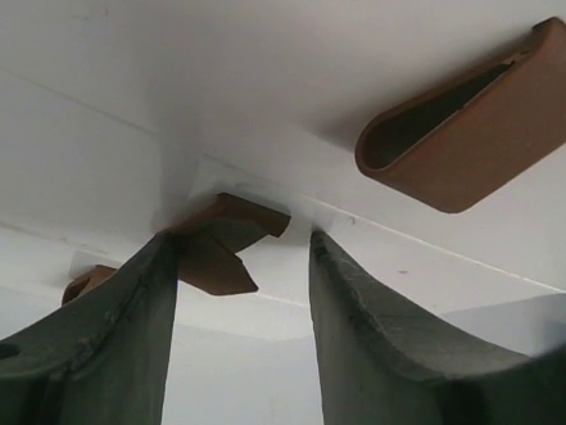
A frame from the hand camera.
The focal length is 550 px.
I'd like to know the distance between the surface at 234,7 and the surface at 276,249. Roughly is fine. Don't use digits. nine centimetres
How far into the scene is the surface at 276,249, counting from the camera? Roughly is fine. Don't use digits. sixteen centimetres
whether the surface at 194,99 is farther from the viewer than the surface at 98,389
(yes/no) yes
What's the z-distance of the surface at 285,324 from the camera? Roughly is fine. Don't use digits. twenty-six centimetres
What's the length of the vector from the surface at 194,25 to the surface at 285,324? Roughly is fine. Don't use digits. twenty centimetres
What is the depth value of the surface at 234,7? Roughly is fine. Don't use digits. seven centimetres
